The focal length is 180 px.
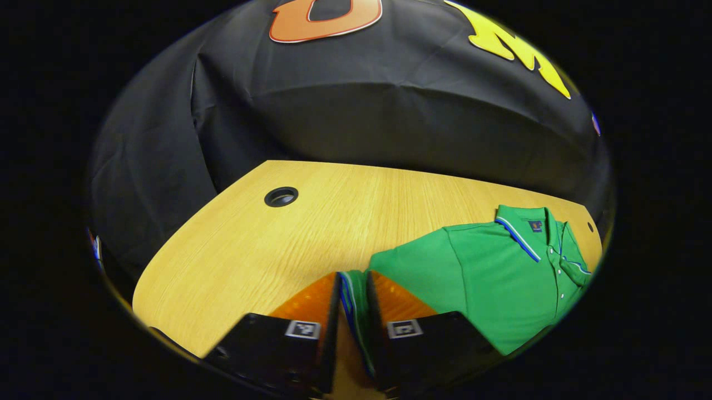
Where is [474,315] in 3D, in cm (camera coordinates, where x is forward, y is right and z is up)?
(9.7, 10.5, -11.2)

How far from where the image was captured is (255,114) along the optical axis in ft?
1.05

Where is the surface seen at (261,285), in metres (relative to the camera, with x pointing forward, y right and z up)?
(0.122, -0.080, -0.081)

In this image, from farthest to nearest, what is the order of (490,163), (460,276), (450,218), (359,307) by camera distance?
(490,163) → (450,218) → (460,276) → (359,307)

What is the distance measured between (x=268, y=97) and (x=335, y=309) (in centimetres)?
41.6

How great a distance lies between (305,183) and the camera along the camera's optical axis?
28.2cm

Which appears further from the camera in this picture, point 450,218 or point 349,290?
point 450,218

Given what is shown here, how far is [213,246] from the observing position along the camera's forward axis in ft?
0.50

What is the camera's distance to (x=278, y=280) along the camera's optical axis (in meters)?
0.13

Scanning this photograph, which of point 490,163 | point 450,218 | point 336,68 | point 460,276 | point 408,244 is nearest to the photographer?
point 460,276

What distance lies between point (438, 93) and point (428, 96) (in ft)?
0.07

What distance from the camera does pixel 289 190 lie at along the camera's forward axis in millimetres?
259

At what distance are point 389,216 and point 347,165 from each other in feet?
0.58

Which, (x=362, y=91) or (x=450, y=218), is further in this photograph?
(x=362, y=91)

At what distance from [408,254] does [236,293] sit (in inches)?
6.66

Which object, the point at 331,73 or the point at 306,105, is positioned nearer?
the point at 331,73

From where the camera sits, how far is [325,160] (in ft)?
1.22

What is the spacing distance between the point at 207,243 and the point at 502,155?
51.5 cm

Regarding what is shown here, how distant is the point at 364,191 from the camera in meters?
0.26

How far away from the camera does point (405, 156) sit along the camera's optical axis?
0.32m

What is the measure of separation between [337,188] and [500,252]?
24.9 cm

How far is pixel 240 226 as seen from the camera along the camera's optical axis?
0.19 meters

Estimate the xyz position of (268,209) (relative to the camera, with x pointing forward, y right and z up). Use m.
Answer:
(0.218, -0.114, -0.011)
